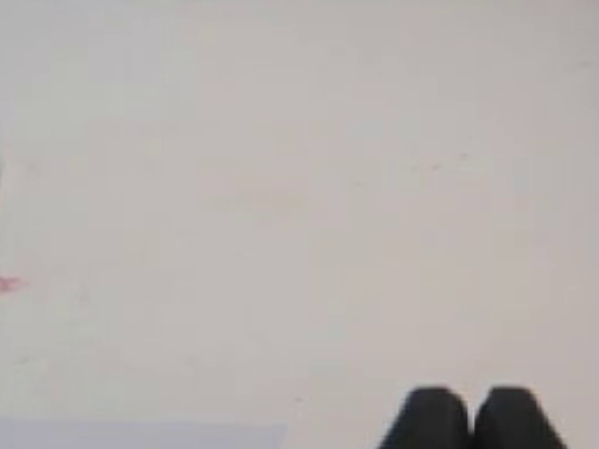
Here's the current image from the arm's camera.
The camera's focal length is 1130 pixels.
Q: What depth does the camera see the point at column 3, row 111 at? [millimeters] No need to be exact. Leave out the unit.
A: 586
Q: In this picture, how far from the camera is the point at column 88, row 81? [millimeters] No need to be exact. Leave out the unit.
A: 605
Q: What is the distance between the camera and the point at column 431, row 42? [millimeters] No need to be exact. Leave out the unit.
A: 608
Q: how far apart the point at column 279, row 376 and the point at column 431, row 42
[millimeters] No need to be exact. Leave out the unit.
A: 270
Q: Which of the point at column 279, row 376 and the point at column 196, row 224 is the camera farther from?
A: point at column 196, row 224
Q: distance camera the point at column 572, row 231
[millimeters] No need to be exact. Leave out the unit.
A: 450
